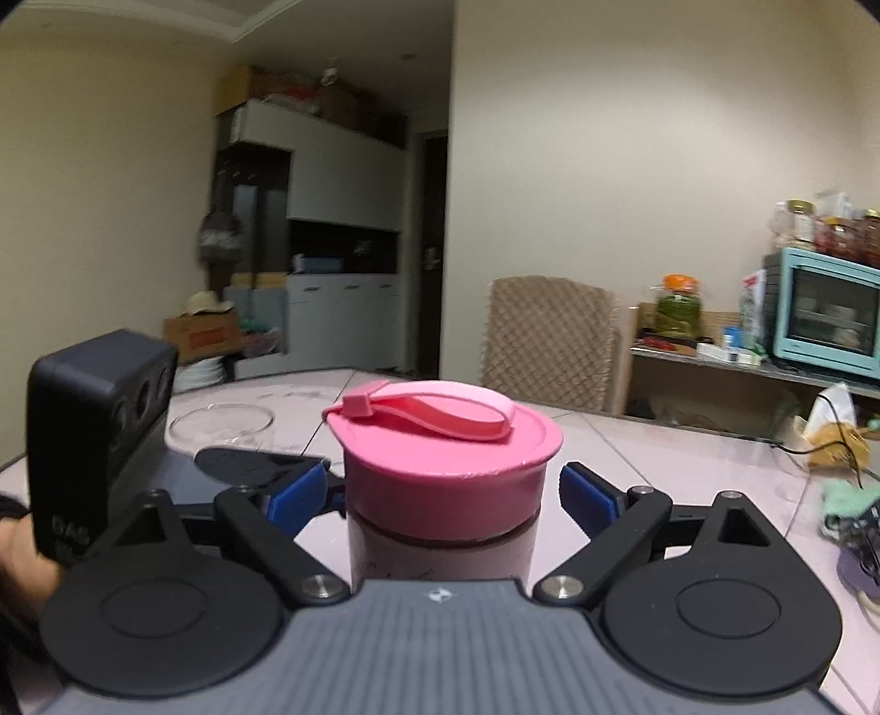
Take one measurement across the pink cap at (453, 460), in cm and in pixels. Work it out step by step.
Real span ≈ 6.7 cm
Endpoints: (345, 460), (547, 460)
Span in the image = 547 - 345 = 202 px
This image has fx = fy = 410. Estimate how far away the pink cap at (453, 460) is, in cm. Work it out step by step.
Depth = focal length × real span / span in the image = 410 × 6.7 / 202 = 13.6 cm
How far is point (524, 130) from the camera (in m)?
1.26
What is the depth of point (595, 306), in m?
1.15
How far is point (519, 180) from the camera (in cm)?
130.9
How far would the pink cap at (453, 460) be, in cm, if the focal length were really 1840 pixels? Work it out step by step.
Depth = focal length × real span / span in the image = 1840 × 6.7 / 202 = 61.0 cm
